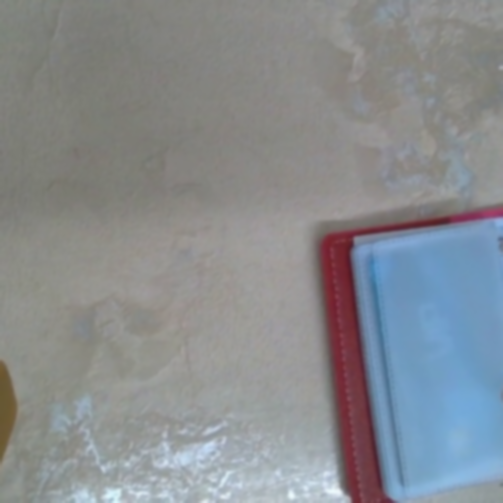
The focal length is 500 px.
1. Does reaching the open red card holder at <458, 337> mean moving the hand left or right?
right
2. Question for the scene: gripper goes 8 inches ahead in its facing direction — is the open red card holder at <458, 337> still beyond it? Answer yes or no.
No.
